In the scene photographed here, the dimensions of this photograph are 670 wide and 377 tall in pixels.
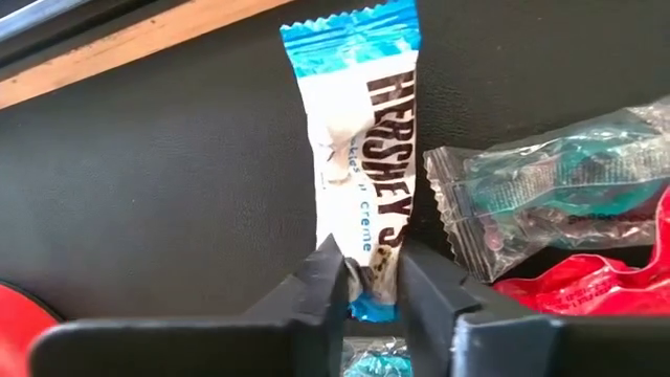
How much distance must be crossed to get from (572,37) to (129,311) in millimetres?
183

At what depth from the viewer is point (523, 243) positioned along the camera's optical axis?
0.089 metres

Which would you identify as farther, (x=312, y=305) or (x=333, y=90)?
(x=333, y=90)

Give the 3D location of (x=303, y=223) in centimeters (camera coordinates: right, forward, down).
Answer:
(-1.3, 11.4, 1.2)

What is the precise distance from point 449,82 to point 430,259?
0.160ft

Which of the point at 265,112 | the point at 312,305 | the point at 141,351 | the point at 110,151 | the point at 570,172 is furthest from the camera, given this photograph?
the point at 110,151

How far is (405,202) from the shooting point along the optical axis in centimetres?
9.0

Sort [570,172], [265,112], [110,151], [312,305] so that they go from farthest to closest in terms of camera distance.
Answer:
[110,151] > [265,112] > [570,172] > [312,305]

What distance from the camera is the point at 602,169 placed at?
8.0 centimetres

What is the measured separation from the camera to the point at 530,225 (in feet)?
0.285

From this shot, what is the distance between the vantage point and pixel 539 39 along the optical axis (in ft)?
0.282

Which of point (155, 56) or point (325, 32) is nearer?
point (325, 32)

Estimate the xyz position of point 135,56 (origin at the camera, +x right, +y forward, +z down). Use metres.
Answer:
(-0.074, 0.120, -0.048)

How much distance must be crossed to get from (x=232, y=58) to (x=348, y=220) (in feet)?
0.219

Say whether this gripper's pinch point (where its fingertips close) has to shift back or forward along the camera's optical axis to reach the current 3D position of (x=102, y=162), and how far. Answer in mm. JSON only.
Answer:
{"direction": "forward", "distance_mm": 25}

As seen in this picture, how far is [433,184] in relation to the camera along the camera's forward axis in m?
0.095

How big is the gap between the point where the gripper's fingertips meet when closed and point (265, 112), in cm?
5.6

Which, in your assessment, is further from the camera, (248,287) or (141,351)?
(248,287)

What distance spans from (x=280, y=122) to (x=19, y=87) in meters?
0.118

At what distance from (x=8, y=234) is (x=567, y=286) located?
8.75 inches

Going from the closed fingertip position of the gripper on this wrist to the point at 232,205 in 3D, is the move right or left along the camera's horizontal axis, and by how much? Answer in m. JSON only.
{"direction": "left", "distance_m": 0.049}

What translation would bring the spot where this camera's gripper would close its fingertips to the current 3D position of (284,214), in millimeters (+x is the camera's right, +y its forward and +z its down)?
(-30, 6, -10)

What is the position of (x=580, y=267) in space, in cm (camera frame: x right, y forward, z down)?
(5.9, 8.3, 2.0)

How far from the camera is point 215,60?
0.371 ft

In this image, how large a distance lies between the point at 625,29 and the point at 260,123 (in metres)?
0.101

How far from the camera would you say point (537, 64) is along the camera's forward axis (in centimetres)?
8.7

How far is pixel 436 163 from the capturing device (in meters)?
0.096
